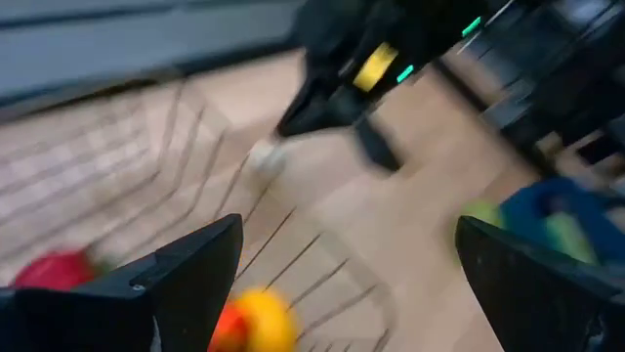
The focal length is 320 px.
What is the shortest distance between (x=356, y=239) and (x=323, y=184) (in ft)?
0.269

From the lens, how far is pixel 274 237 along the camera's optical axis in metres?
0.354

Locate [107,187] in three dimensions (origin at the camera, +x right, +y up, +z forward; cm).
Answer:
(-21.0, -0.8, 31.7)

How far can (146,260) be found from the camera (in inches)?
2.88

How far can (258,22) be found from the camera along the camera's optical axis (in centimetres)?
52.7

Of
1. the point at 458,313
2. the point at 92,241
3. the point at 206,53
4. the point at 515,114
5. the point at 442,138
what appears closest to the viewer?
the point at 92,241

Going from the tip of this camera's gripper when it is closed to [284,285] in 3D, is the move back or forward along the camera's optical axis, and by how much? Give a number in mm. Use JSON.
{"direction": "forward", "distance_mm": 222}

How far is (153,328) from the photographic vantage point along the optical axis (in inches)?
2.43

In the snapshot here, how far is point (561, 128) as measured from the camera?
0.590 m

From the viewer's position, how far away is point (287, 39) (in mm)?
520

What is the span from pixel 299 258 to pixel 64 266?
20.7cm

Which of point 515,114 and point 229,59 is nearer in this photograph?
point 229,59

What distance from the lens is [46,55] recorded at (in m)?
0.356

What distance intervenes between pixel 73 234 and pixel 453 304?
42.0 cm

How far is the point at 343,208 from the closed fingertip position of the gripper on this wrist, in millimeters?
298

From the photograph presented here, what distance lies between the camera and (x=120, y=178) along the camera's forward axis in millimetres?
326

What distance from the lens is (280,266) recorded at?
0.340 m

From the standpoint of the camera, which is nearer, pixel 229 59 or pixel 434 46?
pixel 434 46

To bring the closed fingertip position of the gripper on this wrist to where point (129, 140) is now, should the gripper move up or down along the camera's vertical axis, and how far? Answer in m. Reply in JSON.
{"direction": "up", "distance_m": 0.063}

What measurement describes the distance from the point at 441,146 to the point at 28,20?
0.602m

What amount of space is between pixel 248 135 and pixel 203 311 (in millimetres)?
346

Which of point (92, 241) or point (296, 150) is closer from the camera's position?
point (92, 241)

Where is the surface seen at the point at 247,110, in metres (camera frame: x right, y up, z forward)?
(-0.093, 0.095, 0.433)

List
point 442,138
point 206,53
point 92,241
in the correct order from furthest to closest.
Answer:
point 442,138, point 206,53, point 92,241

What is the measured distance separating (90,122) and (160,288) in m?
0.364

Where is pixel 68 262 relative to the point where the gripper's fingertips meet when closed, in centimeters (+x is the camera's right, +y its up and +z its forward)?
(-18.5, -4.0, 11.3)

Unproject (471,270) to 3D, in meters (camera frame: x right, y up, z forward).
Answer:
(0.045, -0.026, 0.092)
